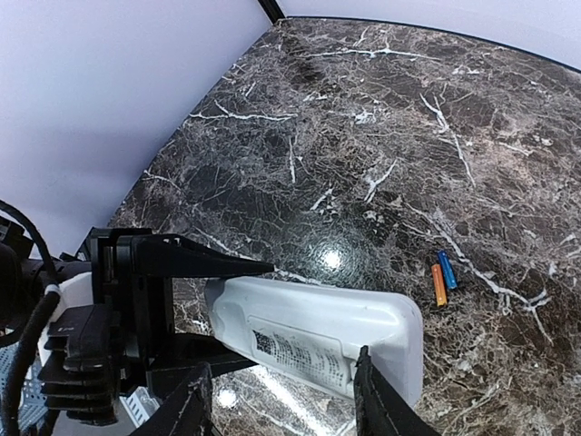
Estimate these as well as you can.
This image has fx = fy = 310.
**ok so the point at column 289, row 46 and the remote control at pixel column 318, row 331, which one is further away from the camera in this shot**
the point at column 289, row 46

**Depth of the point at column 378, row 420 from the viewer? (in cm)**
6.8 cm

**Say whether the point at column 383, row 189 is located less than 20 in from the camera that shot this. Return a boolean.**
true

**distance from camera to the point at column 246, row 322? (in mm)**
149 mm

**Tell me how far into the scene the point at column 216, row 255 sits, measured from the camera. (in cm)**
18.0 cm

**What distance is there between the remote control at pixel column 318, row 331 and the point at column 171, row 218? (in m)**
0.464 m

